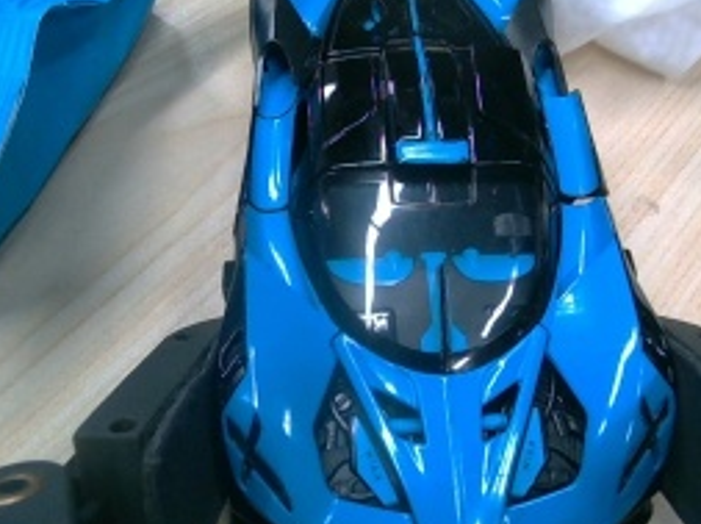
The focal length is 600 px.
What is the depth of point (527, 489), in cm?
8.3
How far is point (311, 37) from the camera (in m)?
0.119
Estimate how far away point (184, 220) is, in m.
0.129
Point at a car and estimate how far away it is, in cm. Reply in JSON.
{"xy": [447, 403], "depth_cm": 8.6}
